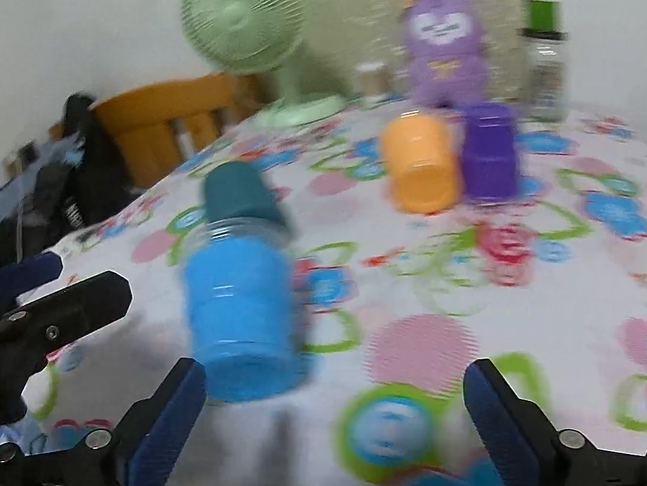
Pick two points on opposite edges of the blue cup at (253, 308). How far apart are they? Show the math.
Real size ≈ 5.6 cm
Edge pixels: (188, 314), (293, 305)
Apparent size = √((293 − 188)² + (314 − 305)²) = 105 px
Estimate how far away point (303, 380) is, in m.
0.195
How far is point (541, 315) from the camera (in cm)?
19.5
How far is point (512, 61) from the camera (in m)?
0.524
